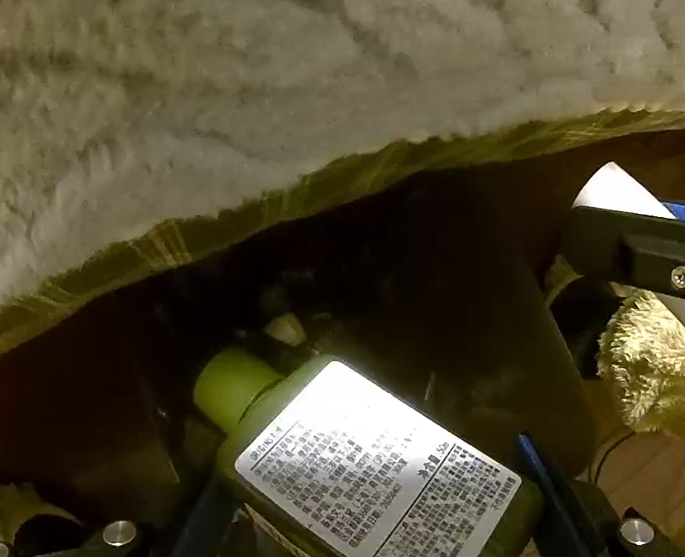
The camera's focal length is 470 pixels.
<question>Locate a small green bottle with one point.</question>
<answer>(380, 485)</answer>
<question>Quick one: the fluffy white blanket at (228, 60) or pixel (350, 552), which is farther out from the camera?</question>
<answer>pixel (350, 552)</answer>
